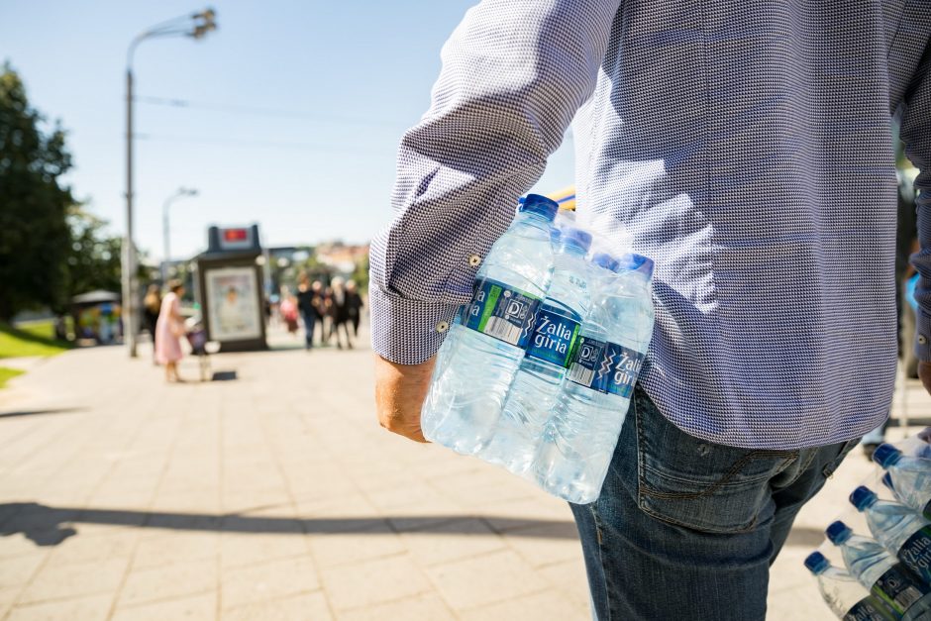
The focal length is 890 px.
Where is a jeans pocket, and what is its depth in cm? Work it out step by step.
Location: (700, 475)
Edges: (637, 446), (766, 503)
Size in the image = sqrt((766 - 637)^2 + (503 - 446)^2) = 141 px
Physical size ≈ 11.9 cm
Distance = focal length * physical size / size in the image = 890 * 11.9 / 141 = 75.1 cm
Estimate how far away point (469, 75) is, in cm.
70.9
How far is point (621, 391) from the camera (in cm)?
74.4
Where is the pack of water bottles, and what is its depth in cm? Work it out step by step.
Location: (544, 355)
Edges: (517, 473), (573, 224)
Size in the image = sqrt((573 - 517)^2 + (473 - 224)^2) = 255 px
Physical size ≈ 23.3 cm
Distance = focal length * physical size / size in the image = 890 * 23.3 / 255 = 81.3 cm
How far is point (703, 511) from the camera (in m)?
0.750
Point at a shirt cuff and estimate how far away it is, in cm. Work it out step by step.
Location: (407, 327)
Edges: (371, 319), (445, 334)
Size in the image = sqrt((445 - 371)^2 + (334 - 319)^2) = 76 px
Physical size ≈ 6.3 cm
Distance = focal length * physical size / size in the image = 890 * 6.3 / 76 = 73.8 cm
